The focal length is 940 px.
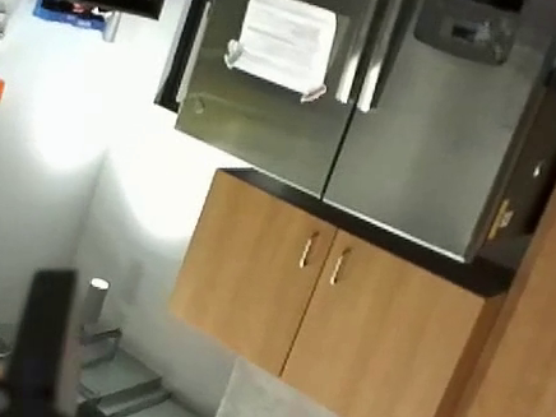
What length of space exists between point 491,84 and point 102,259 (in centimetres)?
284.6

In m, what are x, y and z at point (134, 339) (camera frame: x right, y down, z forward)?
(-0.726, 0.663, 4.664)

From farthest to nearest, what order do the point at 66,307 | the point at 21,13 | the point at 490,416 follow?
the point at 21,13, the point at 490,416, the point at 66,307

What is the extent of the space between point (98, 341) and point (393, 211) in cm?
264.2

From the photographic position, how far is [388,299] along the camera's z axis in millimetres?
2695

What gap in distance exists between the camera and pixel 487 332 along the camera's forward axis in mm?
2659

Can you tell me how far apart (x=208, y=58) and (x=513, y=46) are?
0.93m

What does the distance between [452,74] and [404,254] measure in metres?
0.56

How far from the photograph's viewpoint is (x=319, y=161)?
262.1 centimetres

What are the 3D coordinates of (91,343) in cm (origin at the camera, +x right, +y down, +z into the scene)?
(-96.7, 69.9, 475.5)

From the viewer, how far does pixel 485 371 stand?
8.823 feet

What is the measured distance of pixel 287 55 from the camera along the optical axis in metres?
2.63

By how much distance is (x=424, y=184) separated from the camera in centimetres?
245.2

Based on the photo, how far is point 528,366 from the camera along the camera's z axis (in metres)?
2.62

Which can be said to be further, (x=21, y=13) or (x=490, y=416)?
(x=21, y=13)

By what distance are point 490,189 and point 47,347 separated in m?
2.28

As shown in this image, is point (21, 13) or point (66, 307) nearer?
point (66, 307)

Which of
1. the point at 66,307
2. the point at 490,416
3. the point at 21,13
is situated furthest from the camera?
the point at 21,13

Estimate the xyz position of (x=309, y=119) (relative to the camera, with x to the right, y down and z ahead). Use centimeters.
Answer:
(8.2, -24.9, 262.9)

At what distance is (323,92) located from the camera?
8.474 feet

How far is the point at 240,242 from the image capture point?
299.2cm

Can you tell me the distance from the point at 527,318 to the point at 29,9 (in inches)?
99.56
